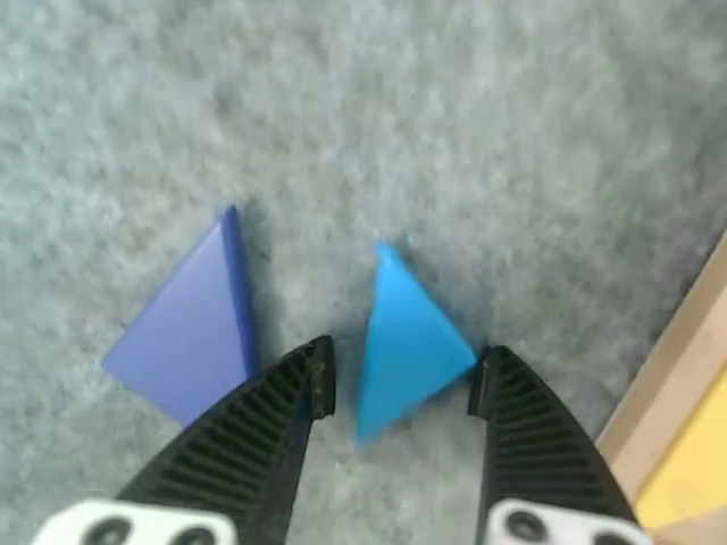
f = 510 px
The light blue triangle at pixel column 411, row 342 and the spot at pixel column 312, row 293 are 0.030 meters apart.
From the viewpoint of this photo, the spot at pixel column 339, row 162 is 0.125 meters away.
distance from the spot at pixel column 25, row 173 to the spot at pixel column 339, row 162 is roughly 0.078 meters
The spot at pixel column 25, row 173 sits 0.129 meters from the camera.
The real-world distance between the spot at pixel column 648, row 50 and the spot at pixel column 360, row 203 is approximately 0.072 meters.
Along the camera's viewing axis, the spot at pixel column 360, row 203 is 0.127 meters out.
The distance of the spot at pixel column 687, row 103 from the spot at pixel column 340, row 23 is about 0.080 meters.
